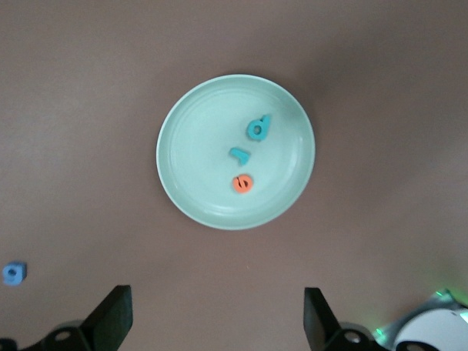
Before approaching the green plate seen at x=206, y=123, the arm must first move 29 millimeters left and 112 millimeters up.
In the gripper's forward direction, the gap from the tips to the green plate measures 219 millimeters.
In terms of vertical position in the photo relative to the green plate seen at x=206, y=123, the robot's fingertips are further down.
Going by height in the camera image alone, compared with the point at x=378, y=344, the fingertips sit higher.
